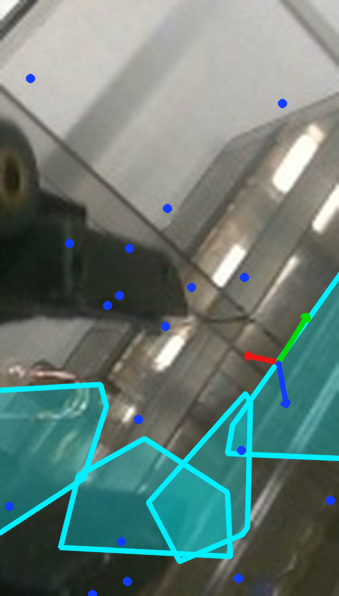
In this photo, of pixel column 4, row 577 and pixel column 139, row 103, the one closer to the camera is pixel column 4, row 577.
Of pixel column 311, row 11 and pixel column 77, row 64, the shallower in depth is pixel column 311, row 11.
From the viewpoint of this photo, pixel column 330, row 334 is 12.8 cm away.
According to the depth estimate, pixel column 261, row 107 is 25.2 cm from the camera.
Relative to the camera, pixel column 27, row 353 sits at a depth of 20.8 cm.
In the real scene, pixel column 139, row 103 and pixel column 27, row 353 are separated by 8.7 cm, point to point.
